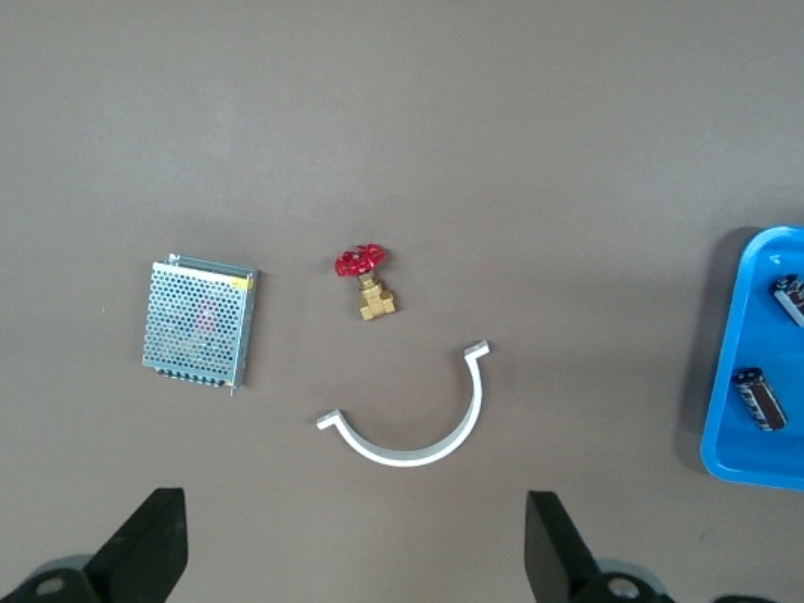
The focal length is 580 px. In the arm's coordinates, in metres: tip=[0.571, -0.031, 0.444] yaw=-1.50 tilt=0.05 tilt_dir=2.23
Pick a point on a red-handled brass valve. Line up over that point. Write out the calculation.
Red-handled brass valve: at (359, 261)
Where the gripper would land: (401, 312)
Offset right in the picture ~ -0.039 m
Offset up in the picture ~ 0.057 m
Picture right, in the arm's axes = (cos(yaw), sin(yaw)) = (cos(-1.50), sin(-1.50)) = (0.071, -0.997)
Picture up, in the arm's axes = (-sin(yaw), cos(yaw)) = (0.997, 0.071)
Move = offset right * picture right + offset up * picture up = -0.039 * (0.071, -0.997) + 0.057 * (0.997, 0.071) = (0.054, 0.043) m
New position = tip + move = (0.571, -0.031) + (0.054, 0.043) = (0.625, 0.012) m
Length of the move = sqrt(0.054**2 + 0.043**2) = 0.069 m
Lined up before moving (within 0.02 m)? 0.069 >= 0.02, so no
